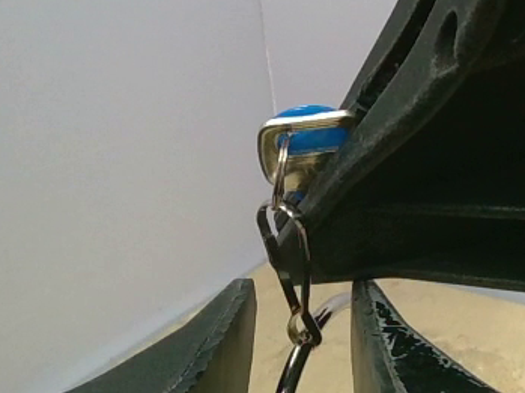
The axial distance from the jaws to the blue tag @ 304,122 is 1.3 cm.
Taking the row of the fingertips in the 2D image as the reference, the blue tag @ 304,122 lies above it.
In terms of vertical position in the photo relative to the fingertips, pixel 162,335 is further down.
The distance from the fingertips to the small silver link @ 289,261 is 1.5 cm.
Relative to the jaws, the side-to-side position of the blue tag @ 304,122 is 0.2 cm right.
